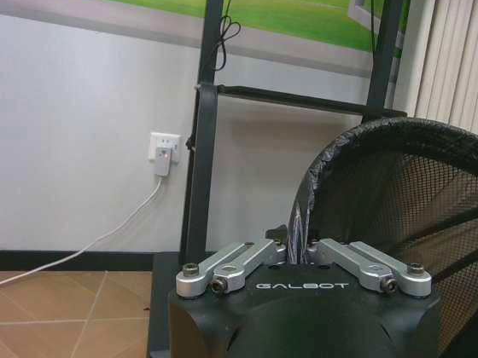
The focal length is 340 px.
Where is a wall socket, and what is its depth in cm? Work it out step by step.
Location: (160, 140)
Endpoints: (148, 146), (180, 148)
Size in the image = sqrt((180 - 148)^2 + (148 - 146)^2) = 32 px
Real size: about 8.9 cm
Depth = focal length * real size / size in the image = 340 * 8.9 / 32 = 94.6 cm
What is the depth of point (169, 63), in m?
0.96
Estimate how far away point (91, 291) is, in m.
0.91
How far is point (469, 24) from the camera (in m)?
1.04
